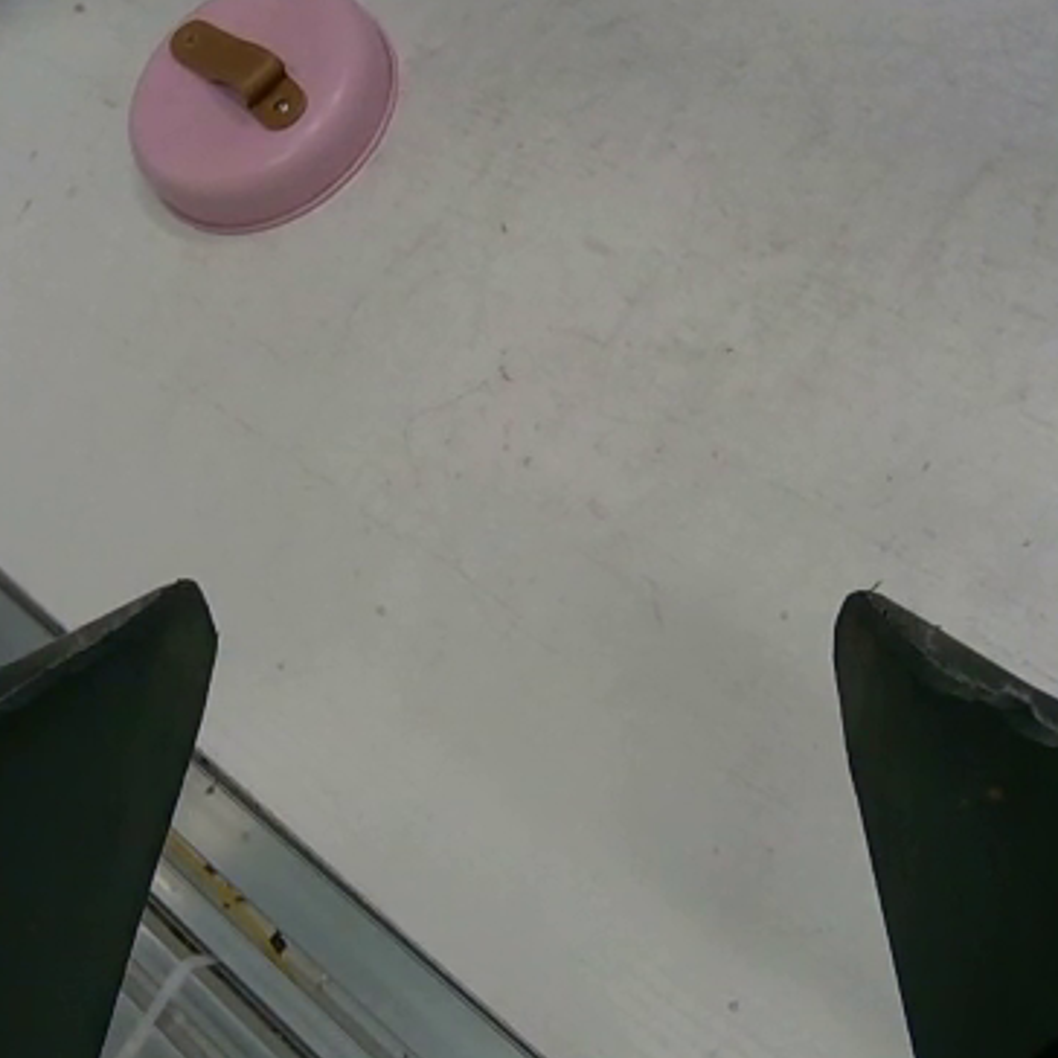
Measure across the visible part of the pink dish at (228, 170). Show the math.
True span ≈ 10.5 cm
Edge pixels: (166, 199), (359, 6)
Apparent span = √((359 − 166)² + (199 − 6)²) = 273 px
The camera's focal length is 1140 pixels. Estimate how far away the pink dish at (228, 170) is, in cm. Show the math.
Depth = focal length × true span ÷ apparent span = 1140 × 10.5 ÷ 273 = 43.8 cm
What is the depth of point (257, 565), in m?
0.382
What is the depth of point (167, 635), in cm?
13.6
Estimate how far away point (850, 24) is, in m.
0.386
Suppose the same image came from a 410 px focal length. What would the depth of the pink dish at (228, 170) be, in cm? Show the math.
Depth = focal length × true span ÷ apparent span = 410 × 10.5 ÷ 273 = 15.8 cm
